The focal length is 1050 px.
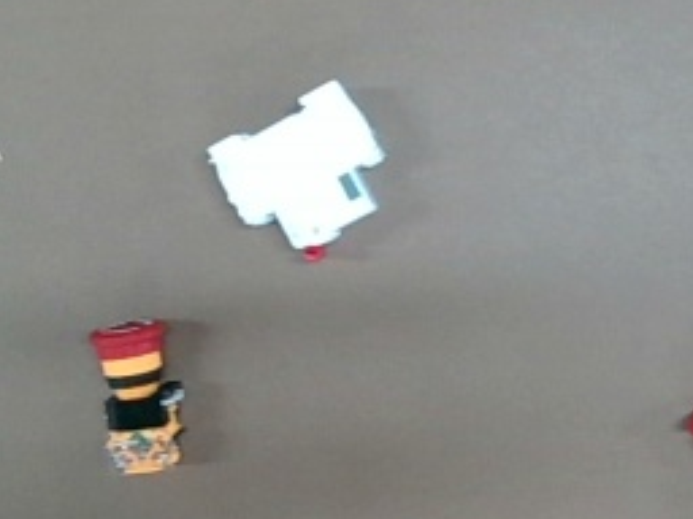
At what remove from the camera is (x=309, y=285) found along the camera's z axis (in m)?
0.572

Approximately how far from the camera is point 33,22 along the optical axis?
58.3cm

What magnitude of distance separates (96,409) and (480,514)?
21.7 centimetres

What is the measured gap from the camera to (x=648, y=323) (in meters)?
0.551

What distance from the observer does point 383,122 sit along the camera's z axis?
0.564 meters

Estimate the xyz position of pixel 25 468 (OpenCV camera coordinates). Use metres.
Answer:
(-0.173, 0.115, 0.595)

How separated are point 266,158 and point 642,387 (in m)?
0.233

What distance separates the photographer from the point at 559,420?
55.9 cm

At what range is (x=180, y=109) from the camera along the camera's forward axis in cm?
57.6

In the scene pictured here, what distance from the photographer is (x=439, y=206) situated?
562mm

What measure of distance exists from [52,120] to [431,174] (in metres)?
0.202

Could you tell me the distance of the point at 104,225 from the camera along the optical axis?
1.915 ft

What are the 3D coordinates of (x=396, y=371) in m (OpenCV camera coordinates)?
(0.028, 0.061, 0.569)

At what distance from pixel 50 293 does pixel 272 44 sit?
0.587 feet

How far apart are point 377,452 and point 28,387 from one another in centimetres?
19.2

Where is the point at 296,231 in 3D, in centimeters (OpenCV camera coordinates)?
(-2.4, -1.4, 53.8)

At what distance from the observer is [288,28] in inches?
22.32

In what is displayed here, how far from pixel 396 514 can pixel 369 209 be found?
0.171 meters
